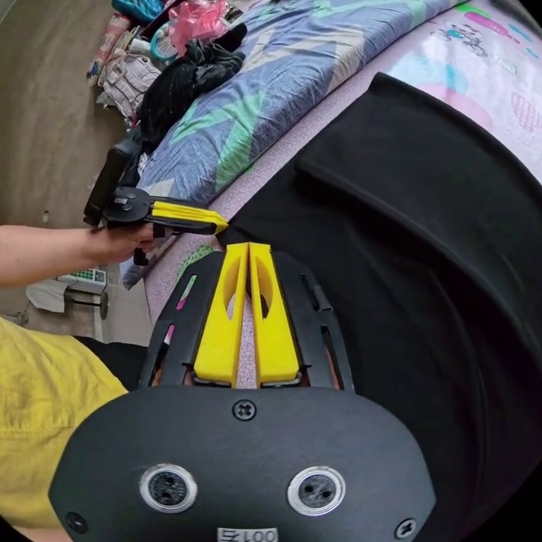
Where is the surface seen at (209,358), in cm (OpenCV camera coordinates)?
(-2.0, 2.9, 6.5)

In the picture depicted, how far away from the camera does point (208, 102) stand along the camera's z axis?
0.413 meters

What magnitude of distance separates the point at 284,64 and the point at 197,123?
9.96 inches

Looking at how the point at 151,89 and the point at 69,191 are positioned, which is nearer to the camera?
the point at 151,89

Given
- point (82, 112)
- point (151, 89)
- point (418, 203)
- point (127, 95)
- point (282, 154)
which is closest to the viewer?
point (418, 203)

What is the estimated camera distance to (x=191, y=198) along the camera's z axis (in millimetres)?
367

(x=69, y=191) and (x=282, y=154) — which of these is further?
(x=69, y=191)

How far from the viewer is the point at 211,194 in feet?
1.242

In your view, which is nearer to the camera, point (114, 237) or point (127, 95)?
point (114, 237)

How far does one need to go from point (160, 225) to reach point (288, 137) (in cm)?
27.6

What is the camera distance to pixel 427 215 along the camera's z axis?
7.85 inches

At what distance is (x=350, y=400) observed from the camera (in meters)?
0.051

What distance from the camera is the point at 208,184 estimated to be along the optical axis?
1.183 feet

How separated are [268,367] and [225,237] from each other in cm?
30.0

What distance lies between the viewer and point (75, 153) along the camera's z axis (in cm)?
138.1

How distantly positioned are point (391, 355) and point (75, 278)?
2898 millimetres

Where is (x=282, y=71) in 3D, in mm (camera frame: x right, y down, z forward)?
(38, -396, 300)

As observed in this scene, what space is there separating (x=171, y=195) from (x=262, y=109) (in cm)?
25.0

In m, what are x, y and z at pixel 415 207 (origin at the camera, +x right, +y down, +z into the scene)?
(0.170, -0.068, 0.206)

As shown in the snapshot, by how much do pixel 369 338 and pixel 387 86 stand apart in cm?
38.9

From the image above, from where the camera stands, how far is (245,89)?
13.53 inches

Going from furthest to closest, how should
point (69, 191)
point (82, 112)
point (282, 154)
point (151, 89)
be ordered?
point (69, 191)
point (82, 112)
point (151, 89)
point (282, 154)

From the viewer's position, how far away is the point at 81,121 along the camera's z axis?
3.919ft
